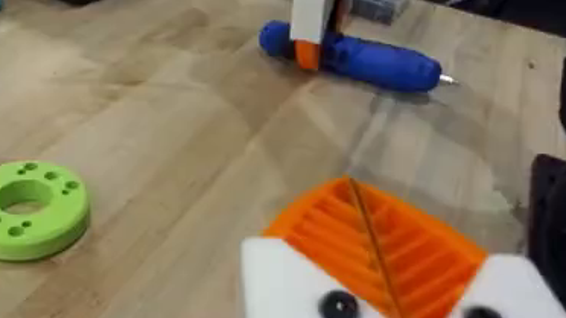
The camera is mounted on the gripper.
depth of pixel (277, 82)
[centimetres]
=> 61.5 centimetres.
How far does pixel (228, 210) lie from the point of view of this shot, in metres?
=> 0.428 metres.
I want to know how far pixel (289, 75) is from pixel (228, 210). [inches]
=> 9.9 inches.
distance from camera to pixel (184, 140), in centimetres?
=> 49.3 centimetres.
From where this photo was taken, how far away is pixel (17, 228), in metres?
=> 0.344 metres.
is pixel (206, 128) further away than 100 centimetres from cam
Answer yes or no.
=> No.
